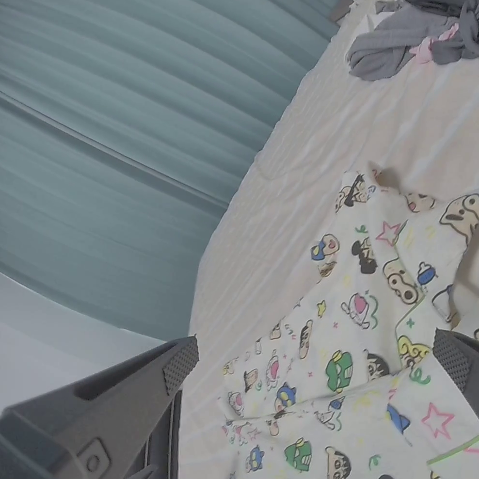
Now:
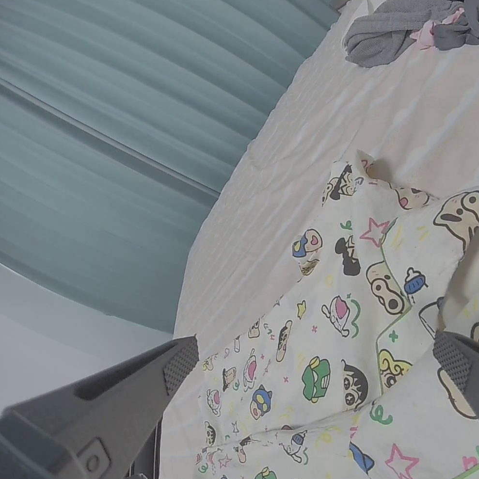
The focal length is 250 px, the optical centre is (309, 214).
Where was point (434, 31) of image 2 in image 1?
[432, 47]
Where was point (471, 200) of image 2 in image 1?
[471, 202]
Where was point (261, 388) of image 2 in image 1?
[284, 385]
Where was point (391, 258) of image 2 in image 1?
[405, 255]
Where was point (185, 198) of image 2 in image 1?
[193, 208]
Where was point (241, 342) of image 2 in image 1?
[262, 344]
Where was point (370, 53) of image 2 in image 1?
[372, 67]
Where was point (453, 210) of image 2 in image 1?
[455, 210]
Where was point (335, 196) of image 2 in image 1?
[348, 203]
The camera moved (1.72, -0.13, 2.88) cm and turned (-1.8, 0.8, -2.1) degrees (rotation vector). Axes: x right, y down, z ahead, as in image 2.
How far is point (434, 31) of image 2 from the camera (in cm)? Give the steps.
Same point in image 1: (432, 47)
Lens distortion: too large to triangulate
Depth by eye ~ 27.4 cm
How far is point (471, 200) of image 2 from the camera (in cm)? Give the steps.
Same point in image 1: (471, 202)
Lens distortion: too large to triangulate
Depth by eye ~ 15.1 cm
